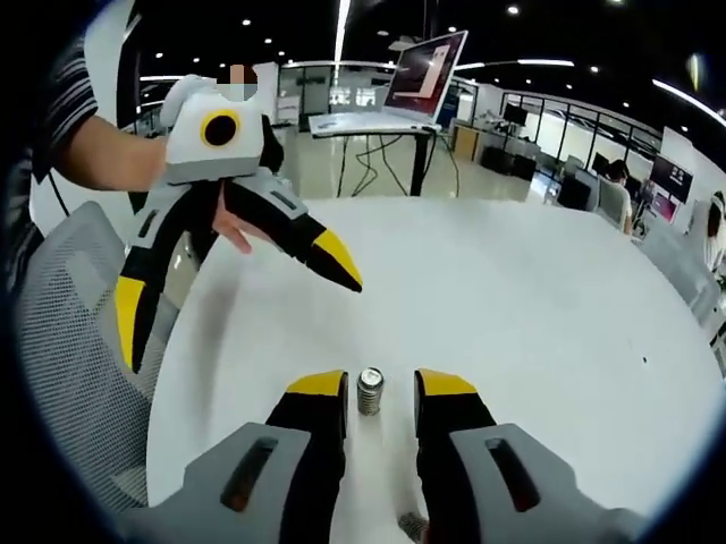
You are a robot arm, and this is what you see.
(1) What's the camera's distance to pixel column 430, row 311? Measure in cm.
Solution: 23.9 centimeters.
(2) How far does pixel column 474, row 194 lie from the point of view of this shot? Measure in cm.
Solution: 272.4 centimeters.
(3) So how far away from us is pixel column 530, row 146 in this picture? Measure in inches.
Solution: 141.7 inches.
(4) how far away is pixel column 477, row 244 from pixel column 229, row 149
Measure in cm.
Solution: 34.7 centimeters.
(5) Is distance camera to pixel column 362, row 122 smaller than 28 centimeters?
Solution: Nope.
